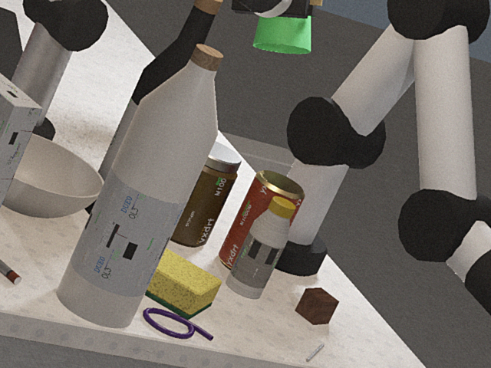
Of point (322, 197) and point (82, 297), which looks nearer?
point (82, 297)

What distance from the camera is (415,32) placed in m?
2.177

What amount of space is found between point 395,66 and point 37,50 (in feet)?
1.444

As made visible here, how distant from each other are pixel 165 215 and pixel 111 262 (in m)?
0.075

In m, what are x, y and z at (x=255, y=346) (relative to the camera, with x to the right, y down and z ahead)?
(0.012, 0.183, 2.064)

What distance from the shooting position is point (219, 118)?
5612 mm

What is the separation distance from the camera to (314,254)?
2320 mm

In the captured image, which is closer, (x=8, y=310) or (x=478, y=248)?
(x=8, y=310)

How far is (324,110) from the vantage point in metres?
2.264

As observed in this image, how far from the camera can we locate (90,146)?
7.992ft

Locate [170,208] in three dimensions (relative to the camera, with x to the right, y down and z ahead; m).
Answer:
(-0.078, 0.026, 1.902)

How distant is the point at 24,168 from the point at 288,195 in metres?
0.318

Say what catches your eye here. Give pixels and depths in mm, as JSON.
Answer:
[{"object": "block", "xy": [317, 306], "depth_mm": 2192}]

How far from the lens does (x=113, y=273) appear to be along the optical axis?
1915mm

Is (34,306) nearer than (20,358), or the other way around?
(34,306)

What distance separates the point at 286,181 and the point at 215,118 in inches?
14.28

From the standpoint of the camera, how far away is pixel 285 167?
14.599ft

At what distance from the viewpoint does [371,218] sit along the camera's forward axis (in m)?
5.350
